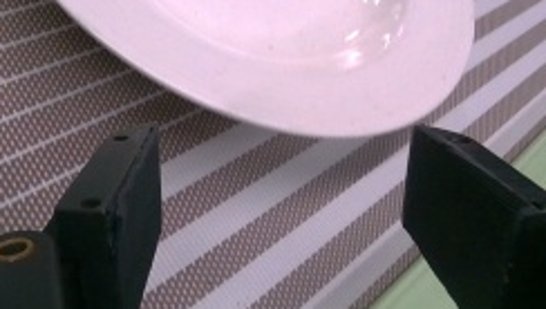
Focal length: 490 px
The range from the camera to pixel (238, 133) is 19.0cm.
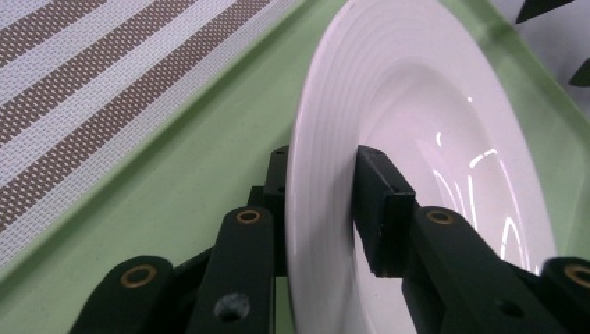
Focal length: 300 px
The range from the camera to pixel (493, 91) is 17.7cm.
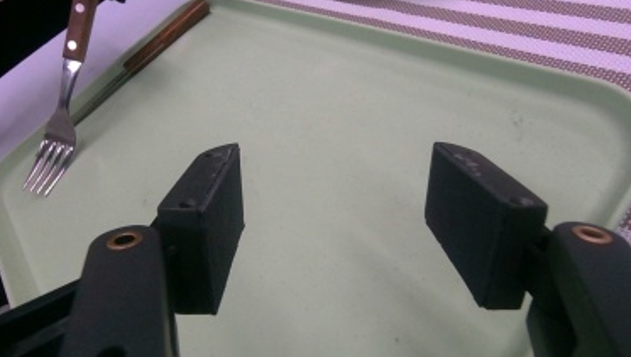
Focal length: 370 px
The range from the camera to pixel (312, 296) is 16.3cm.
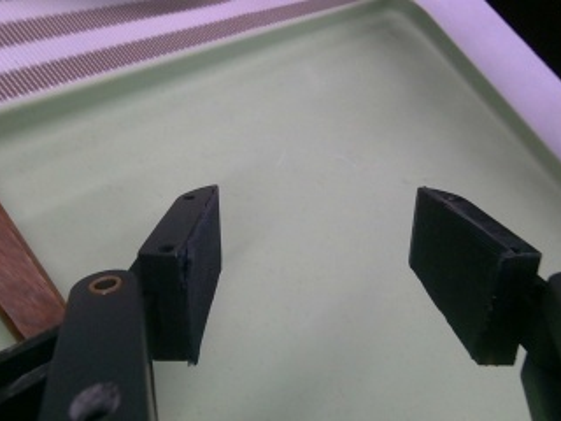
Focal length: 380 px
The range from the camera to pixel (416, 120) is 26.7cm.
